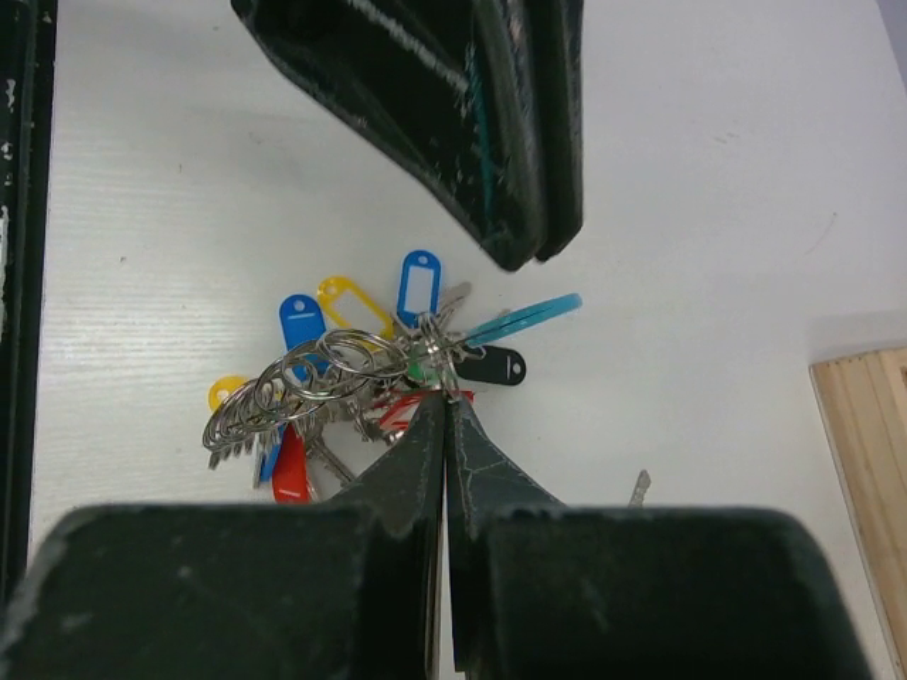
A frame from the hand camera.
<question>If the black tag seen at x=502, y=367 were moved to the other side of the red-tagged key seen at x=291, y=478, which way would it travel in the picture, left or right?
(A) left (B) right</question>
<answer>(A) left</answer>
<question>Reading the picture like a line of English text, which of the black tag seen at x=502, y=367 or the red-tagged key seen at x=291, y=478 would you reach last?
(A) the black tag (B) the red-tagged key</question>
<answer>(A) the black tag</answer>
